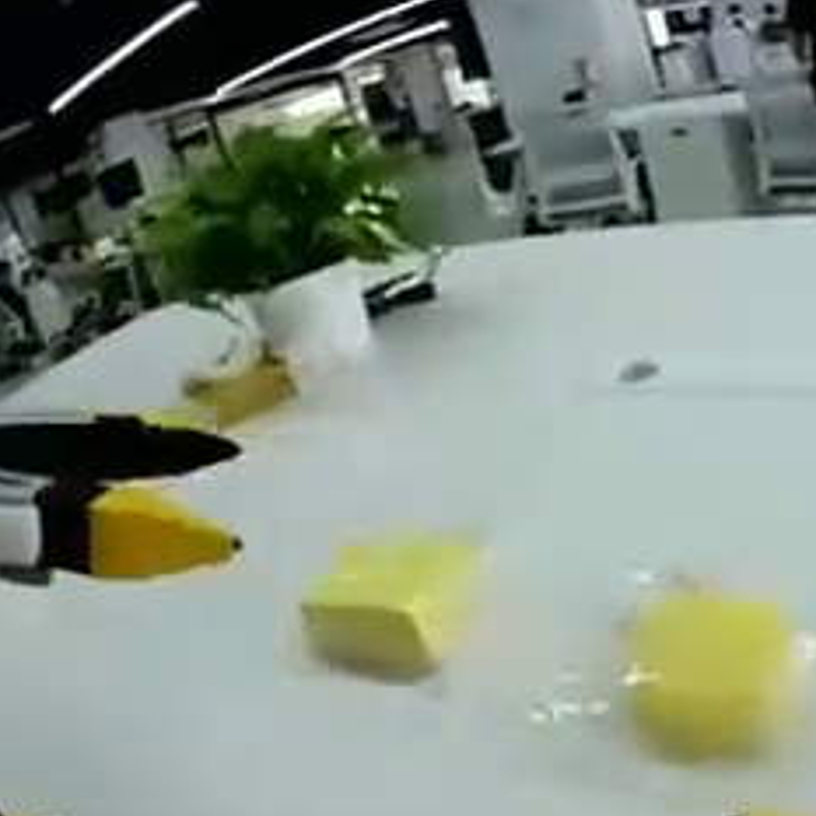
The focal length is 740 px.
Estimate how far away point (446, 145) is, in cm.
536.7
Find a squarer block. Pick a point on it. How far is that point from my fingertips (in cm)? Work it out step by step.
Where the fingertips would meet: at (452, 808), depth: about 12.8 cm
Squarer block: at (393, 604), depth: about 40.2 cm
Forward = object depth - fingertip depth = 40.2 - 12.8 = 27.4 cm
Right of the fingertips: about -1.0 cm
Down from the fingertips: about -0.2 cm
Distance = sqrt(forward^2 + right^2 + down^2) = sqrt(27.4^2 + (-1.0)^2 + (-0.2)^2) = 27.4 cm
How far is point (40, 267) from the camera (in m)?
5.595
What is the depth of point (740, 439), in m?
0.502
